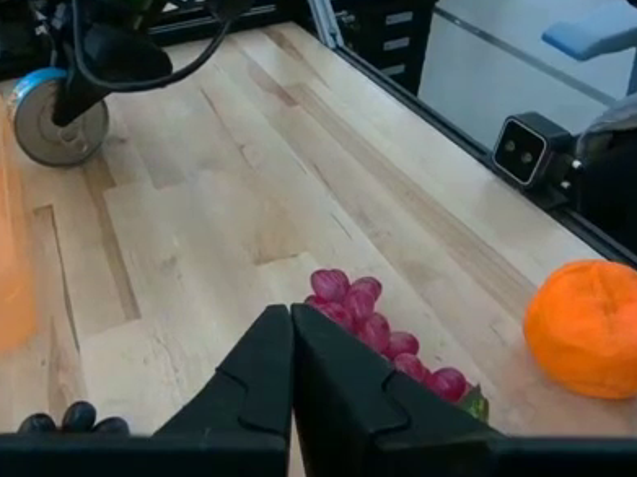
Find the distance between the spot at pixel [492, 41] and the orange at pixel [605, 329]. 113.2 inches
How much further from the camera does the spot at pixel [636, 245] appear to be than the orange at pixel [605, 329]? 4.9 inches
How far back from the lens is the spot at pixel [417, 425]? 2.5 inches
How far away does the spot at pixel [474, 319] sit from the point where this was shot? 14.1 inches
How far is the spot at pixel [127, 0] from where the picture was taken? 15.6 inches
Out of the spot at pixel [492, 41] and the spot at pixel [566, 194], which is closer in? the spot at pixel [566, 194]
